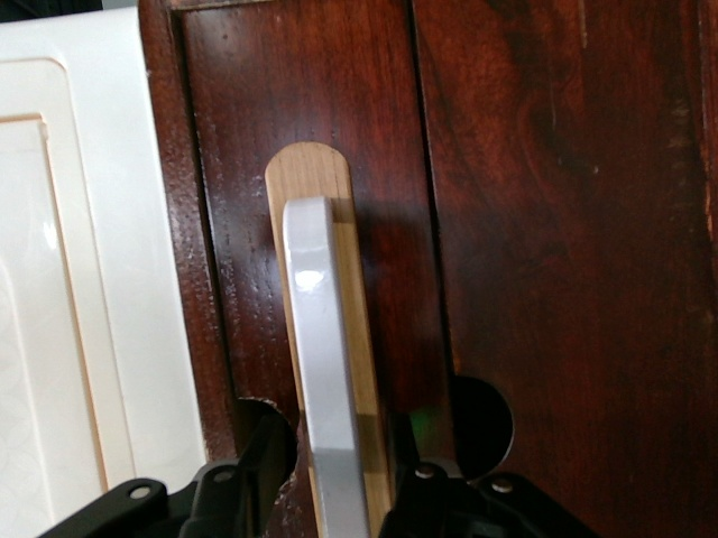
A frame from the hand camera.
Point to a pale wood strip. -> (365, 369)
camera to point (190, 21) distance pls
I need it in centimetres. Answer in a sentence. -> The image puts point (190, 21) at a depth of 14 cm.
